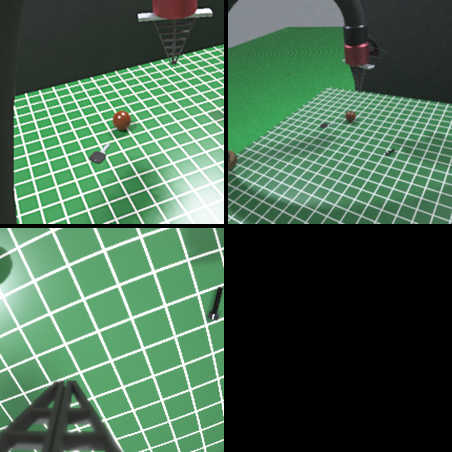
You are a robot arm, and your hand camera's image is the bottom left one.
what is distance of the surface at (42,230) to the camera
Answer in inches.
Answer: approximately 9.0 in
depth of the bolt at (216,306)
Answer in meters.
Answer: approximately 0.257 m
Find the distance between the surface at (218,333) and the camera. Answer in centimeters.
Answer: approximately 27.7 cm
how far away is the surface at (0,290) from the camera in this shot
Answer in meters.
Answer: approximately 0.246 m
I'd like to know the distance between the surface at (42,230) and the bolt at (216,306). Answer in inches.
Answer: approximately 7.0 in
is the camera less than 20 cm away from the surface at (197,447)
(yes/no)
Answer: no
